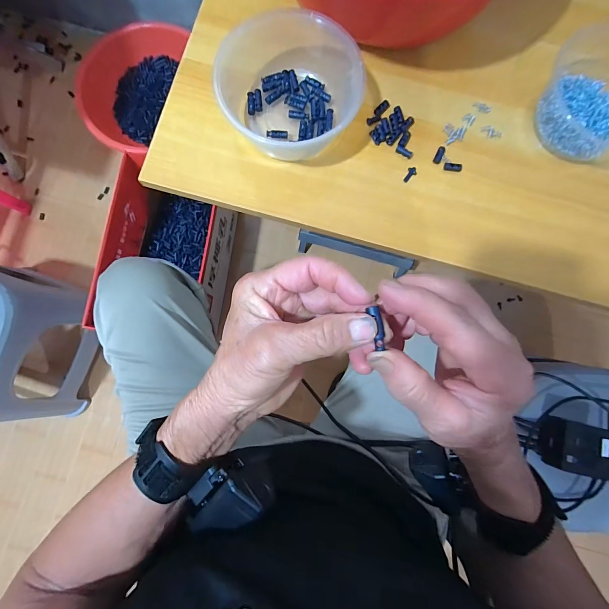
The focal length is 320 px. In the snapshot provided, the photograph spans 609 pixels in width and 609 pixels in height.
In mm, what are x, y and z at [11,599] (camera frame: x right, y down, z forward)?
(-199, 200, 218)

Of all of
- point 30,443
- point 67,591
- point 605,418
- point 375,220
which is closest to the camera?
point 67,591

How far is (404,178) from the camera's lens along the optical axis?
1.182 ft

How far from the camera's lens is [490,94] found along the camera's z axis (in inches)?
14.89

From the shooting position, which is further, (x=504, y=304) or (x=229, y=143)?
(x=504, y=304)

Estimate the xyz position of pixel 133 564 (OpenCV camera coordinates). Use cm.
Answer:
(-12.3, 18.7, 23.1)

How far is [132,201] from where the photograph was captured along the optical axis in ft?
2.294

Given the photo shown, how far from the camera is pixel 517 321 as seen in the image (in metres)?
0.882

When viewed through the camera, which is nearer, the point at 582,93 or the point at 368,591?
the point at 368,591

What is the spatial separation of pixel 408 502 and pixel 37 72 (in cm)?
136.2

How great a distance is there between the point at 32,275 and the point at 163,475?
85.4cm

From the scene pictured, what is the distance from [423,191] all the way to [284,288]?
25.3 centimetres

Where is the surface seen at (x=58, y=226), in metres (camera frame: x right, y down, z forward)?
(-0.664, -0.211, 0.865)

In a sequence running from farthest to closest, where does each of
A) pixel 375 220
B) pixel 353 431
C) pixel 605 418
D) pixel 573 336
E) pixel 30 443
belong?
1. pixel 573 336
2. pixel 30 443
3. pixel 605 418
4. pixel 353 431
5. pixel 375 220

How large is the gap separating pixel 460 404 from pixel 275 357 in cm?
10.8

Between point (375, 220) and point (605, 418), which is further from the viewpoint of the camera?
point (605, 418)

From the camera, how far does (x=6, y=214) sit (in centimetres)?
88.0

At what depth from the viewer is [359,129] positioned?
14.40 inches

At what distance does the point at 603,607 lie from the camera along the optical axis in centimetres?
23.5

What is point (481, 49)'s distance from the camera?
38.3cm

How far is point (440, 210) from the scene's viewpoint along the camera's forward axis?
363 millimetres

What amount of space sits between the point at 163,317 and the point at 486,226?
39.2 centimetres

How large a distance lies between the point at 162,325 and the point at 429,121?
0.393 m
